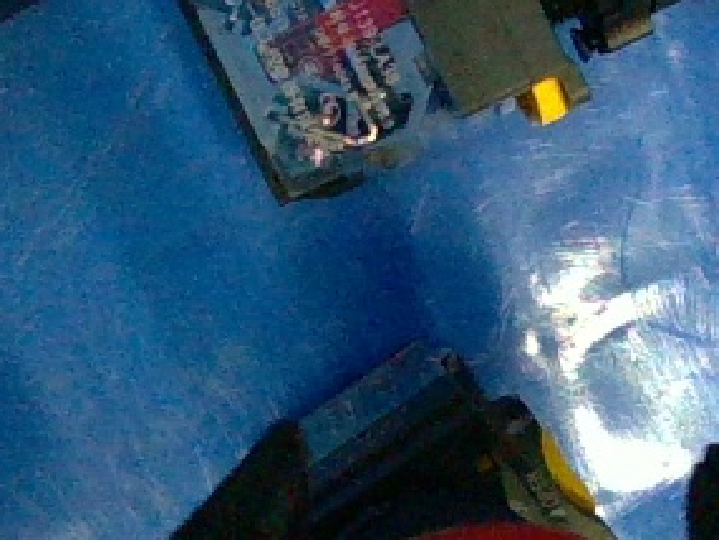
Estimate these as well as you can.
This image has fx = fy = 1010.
How far are the spot at pixel 659,203 and the spot at pixel 150,203 from each other (centimetres)? Answer: 7.6 cm
What's farther from the viewpoint: the spot at pixel 150,203 or the spot at pixel 407,460? Answer: The spot at pixel 150,203
What's the spatial distance between the spot at pixel 642,349 and the spot at pixel 533,109 (centimetres)? Answer: 4.6 cm
Please give distance of the spot at pixel 710,54 from the spot at pixel 407,460. In centimetres, please. Answer: 7.7 cm
Can you tell how far the spot at pixel 710,54 is from the camera (centimetres)? Answer: 14.9 cm
Give me the depth of the spot at pixel 533,109. In centimetres, please. Answer: 12.7 cm
Find the depth of the spot at pixel 659,203. In centimetres, please. Answer: 15.1 cm
